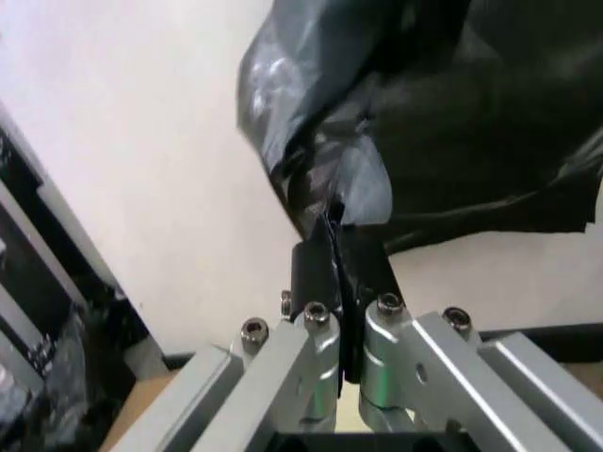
**Which sits closer to the camera, pixel (45, 278) or pixel (35, 80), in this frame?**
pixel (35, 80)

**What depth would a depth sensor at the camera report for pixel (209, 250)? Answer in centimetres. Just the number.**
57.6

**Please determine whether pixel (334, 266) is closer to the camera than pixel (169, 274).**
Yes

**i need the depth for pixel (87, 369)
Answer in centimetres. Just the number.**
80.7

**How far from the camera would you say pixel (234, 213) is? Answer in centimetres. Just the number.**
51.6

**How far does pixel (35, 80) sit from pixel (234, 213)? Answer in centimetres. Just the number.**
41.7

